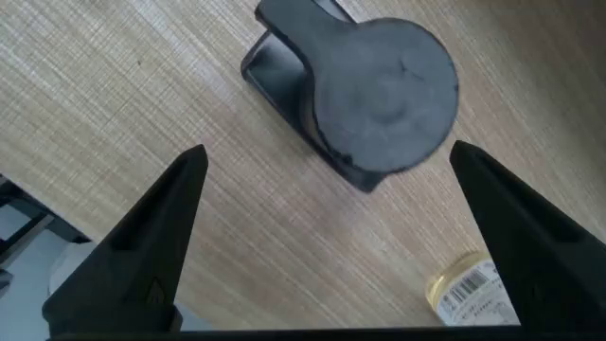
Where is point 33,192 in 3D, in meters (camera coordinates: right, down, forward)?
(-0.151, 0.013, 0.172)

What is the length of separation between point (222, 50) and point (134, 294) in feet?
0.473

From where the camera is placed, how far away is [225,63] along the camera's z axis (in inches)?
6.98

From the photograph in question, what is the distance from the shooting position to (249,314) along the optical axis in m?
0.213

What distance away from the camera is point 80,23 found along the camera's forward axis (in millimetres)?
160

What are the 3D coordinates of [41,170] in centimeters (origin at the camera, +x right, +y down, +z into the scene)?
(-14.5, 0.0, 16.9)

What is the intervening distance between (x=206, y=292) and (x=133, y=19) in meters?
0.169

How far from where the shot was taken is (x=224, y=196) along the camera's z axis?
19.1 cm

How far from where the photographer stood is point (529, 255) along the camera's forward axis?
0.264ft

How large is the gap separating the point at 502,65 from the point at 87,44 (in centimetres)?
25.1

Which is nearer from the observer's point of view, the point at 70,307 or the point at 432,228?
the point at 70,307

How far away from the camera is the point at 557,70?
0.214 meters

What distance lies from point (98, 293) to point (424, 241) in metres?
0.206

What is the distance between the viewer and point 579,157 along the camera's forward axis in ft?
0.756

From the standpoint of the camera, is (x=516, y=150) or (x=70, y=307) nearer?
(x=70, y=307)

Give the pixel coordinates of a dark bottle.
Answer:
[384, 95]

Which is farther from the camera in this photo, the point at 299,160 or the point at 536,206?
the point at 299,160

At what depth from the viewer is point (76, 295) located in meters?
0.063
